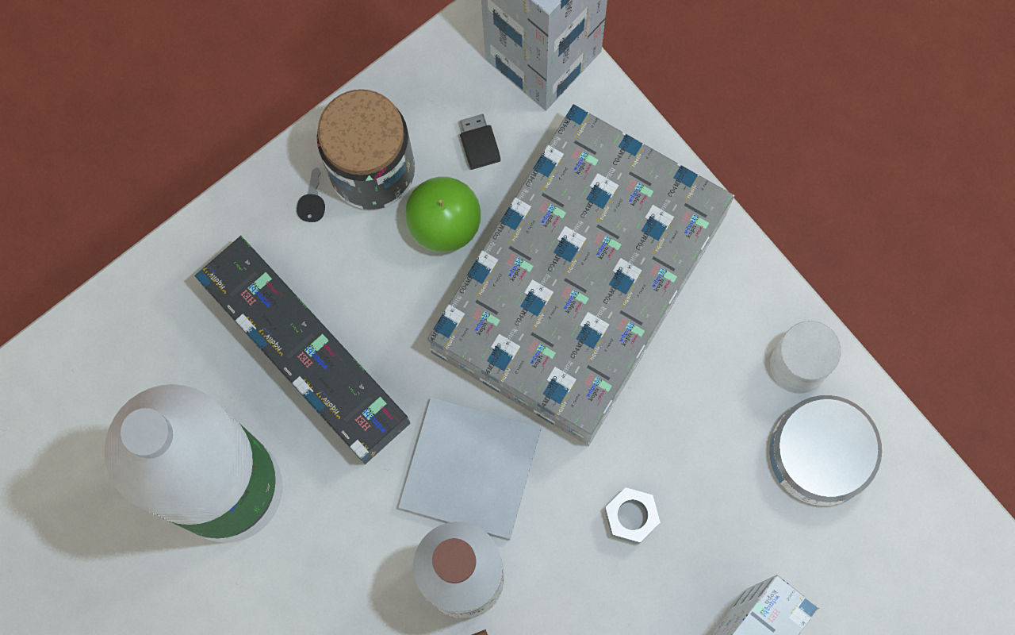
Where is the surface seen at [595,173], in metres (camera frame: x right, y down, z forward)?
(0.070, -0.115, 1.383)

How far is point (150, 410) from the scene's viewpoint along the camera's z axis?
1095 millimetres

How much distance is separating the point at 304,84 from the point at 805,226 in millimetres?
700

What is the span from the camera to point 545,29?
1.283 m

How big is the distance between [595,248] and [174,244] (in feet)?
1.160

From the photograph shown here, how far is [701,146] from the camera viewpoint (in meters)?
2.323

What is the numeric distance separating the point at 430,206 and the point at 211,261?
18.2cm

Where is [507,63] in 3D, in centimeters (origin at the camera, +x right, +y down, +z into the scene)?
(0.0, -20.9, 143.0)

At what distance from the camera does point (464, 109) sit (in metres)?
1.460

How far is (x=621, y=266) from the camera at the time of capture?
136.7 cm

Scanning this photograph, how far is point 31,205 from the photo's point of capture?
2.318m

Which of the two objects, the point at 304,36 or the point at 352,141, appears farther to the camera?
the point at 304,36

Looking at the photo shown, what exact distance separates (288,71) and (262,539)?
3.599 feet

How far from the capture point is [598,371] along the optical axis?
53.12 inches

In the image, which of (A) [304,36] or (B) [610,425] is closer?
(B) [610,425]

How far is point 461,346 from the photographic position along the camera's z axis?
1.355 metres
